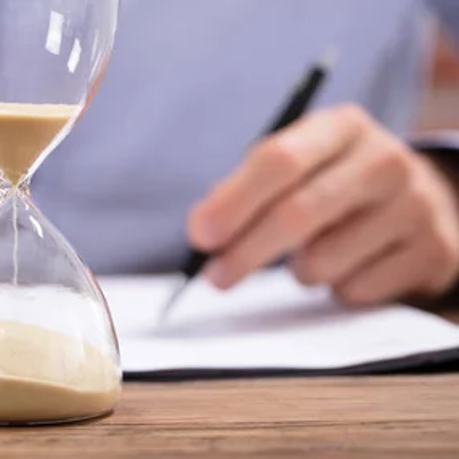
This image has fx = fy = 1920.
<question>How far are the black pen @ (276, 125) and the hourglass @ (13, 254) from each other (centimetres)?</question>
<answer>23</answer>
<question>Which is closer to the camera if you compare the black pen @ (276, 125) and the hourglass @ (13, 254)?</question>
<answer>hourglass</answer>
